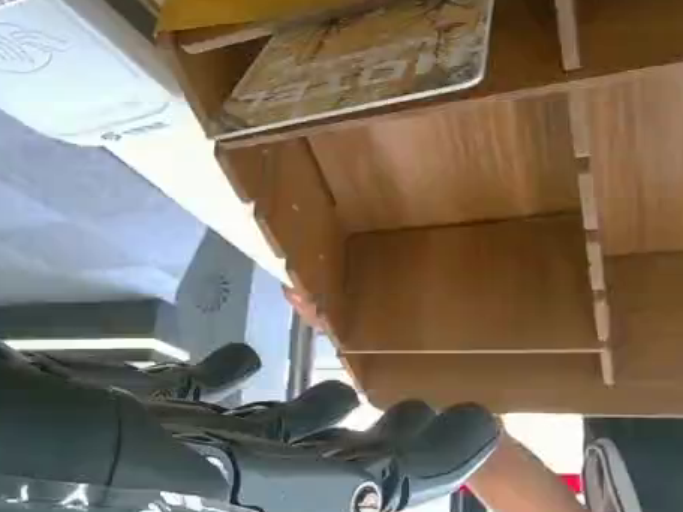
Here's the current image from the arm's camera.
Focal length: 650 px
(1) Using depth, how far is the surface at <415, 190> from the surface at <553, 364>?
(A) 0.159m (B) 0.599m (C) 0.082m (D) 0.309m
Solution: (C)
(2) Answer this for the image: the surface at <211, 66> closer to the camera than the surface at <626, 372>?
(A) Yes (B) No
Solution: (A)
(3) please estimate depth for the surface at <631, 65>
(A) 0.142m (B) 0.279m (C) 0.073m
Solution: (A)
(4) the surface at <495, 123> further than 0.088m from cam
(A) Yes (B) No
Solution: (A)
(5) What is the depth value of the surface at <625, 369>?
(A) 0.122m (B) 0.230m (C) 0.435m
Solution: (B)
